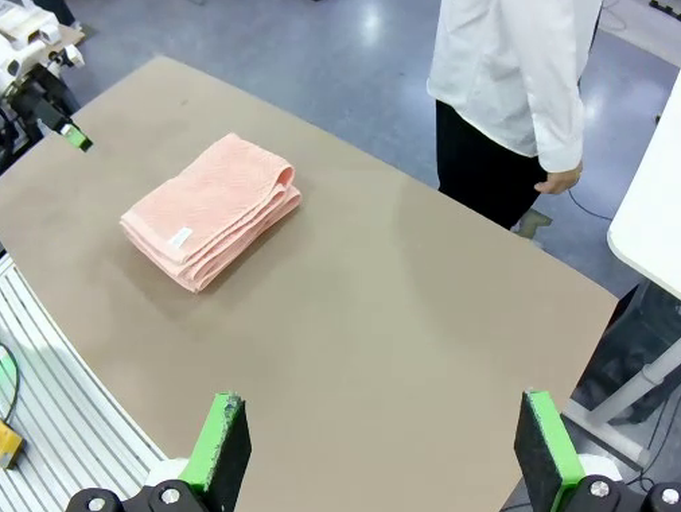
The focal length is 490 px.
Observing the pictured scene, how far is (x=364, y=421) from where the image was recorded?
0.601m

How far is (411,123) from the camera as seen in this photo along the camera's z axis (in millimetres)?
2205

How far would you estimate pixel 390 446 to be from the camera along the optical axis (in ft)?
1.899

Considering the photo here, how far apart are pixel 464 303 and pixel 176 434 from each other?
0.448 m

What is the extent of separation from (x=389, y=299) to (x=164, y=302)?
34.7cm

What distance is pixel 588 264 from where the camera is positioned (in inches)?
67.56

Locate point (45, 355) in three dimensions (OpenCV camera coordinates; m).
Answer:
(-0.598, 0.192, 0.839)

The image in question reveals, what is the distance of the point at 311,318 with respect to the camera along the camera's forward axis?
0.692 m

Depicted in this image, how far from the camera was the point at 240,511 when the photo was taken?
542 mm

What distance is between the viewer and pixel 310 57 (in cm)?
257.5

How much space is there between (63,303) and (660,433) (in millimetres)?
1741

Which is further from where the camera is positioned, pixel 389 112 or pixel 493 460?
pixel 389 112

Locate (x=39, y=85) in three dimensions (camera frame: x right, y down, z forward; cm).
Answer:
(-50.5, -28.8, 67.1)

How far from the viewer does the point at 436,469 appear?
1.828ft

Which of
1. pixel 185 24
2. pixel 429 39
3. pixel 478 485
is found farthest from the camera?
pixel 185 24

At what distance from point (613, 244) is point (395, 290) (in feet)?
1.293

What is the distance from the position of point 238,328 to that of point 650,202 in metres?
0.770

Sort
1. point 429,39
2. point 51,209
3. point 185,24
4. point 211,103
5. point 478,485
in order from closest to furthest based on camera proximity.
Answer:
point 478,485
point 51,209
point 211,103
point 429,39
point 185,24

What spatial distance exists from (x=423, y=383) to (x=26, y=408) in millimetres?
748

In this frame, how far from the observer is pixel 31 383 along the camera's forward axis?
31.60 inches

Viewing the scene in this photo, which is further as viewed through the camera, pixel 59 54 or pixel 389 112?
pixel 389 112

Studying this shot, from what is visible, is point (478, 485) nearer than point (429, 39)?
Yes

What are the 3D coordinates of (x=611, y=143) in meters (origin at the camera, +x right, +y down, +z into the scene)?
(1.328, -0.569, 2.093)
